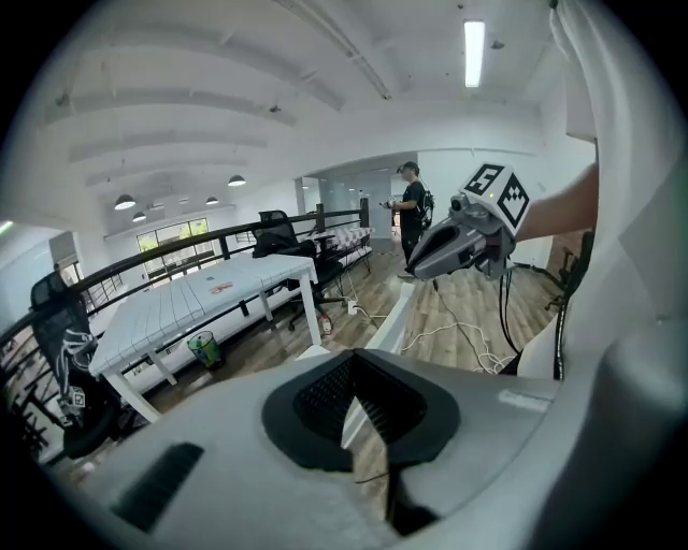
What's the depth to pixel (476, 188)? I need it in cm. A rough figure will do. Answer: I'd estimate 18cm.
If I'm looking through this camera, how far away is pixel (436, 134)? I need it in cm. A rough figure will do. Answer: 222cm.
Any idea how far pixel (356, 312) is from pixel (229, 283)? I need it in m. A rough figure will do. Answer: About 1.24m apart.
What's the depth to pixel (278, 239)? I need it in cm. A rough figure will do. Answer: 135cm.
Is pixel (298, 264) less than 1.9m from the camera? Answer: yes
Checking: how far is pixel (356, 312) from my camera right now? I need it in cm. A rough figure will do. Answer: I'd estimate 170cm.
